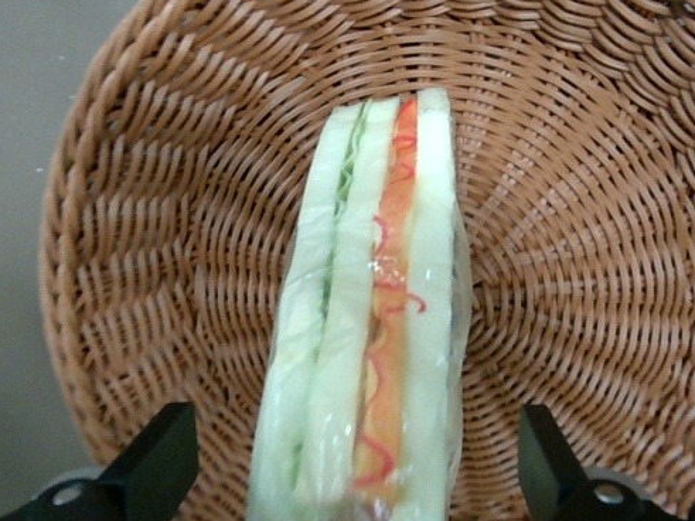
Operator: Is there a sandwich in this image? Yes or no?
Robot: Yes
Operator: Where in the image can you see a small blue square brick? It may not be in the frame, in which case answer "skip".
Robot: skip
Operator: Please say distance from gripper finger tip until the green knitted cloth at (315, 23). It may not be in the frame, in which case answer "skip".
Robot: skip
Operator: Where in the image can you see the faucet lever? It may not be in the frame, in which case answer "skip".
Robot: skip
